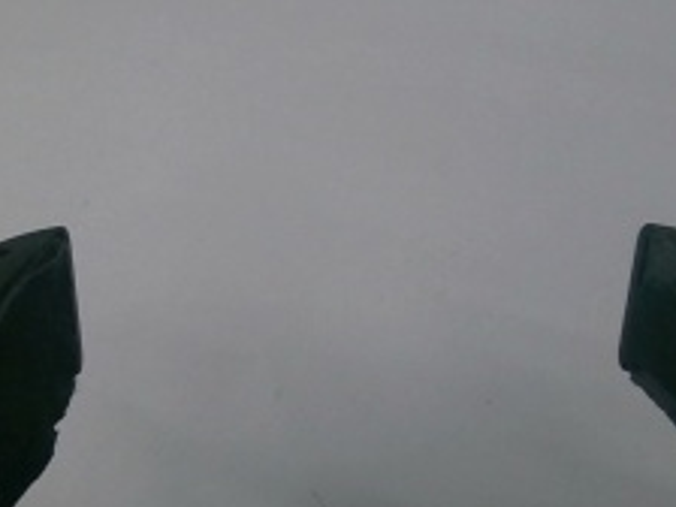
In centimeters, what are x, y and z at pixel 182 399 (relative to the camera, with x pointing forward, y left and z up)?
(14.6, 3.5, -3.2)

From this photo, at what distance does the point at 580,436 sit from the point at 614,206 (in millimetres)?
68

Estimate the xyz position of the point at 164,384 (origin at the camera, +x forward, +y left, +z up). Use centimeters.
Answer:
(14.8, 3.9, -3.0)

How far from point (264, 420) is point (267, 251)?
4.6cm

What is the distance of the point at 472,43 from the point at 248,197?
0.10 meters

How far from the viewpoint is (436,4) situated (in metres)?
0.24

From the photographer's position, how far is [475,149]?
0.19 metres

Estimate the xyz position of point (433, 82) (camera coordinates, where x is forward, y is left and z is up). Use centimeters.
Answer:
(21.3, -3.1, 5.6)

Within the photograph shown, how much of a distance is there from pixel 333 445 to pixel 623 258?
0.286 feet

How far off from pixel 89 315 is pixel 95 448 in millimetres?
35

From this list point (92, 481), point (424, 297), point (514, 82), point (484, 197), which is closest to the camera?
point (92, 481)

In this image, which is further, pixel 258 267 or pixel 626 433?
pixel 258 267

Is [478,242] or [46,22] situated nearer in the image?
[478,242]

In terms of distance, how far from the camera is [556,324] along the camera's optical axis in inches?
6.19

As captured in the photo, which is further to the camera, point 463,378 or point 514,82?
point 514,82

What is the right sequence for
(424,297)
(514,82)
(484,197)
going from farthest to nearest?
(514,82)
(484,197)
(424,297)

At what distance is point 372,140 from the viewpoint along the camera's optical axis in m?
0.20

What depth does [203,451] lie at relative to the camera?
139 millimetres

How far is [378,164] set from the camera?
0.19 meters

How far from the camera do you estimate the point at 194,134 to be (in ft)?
0.66

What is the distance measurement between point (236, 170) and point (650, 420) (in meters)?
0.12

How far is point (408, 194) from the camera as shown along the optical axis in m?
0.18

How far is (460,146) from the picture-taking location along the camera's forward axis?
0.639ft
